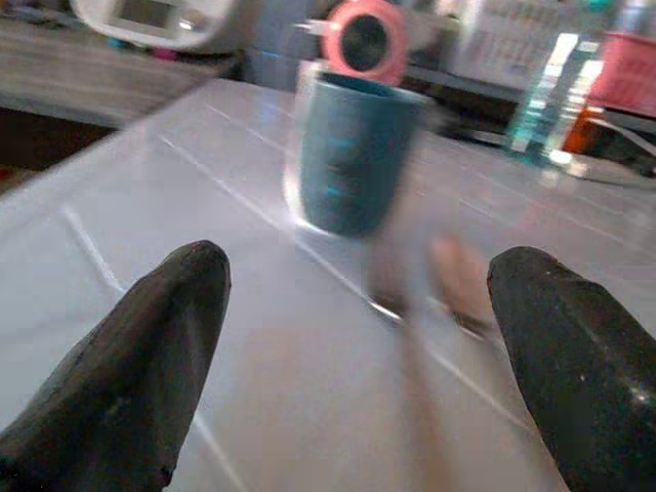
camera-to-surface at x=323, y=386 distance: 15.8 centimeters
camera-to-blue mug at pixel x=352, y=159 distance: 23.4 centimeters
camera-to-surface at x=347, y=228 distance: 26.1 centimeters
camera-to-surface at x=541, y=153 distance: 58.9 centimeters
